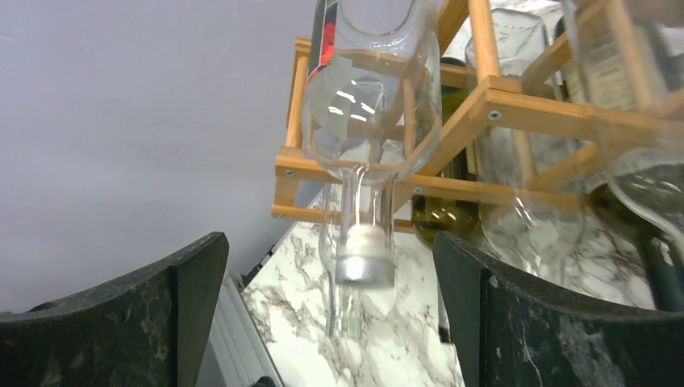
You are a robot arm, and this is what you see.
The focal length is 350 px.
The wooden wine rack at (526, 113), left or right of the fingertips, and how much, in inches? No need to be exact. Right 4 inches
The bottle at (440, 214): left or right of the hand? Right
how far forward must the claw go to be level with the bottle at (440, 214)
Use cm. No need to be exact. Approx. 11 centimetres
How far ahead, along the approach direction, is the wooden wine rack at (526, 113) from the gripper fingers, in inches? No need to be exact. Approx. 3 inches
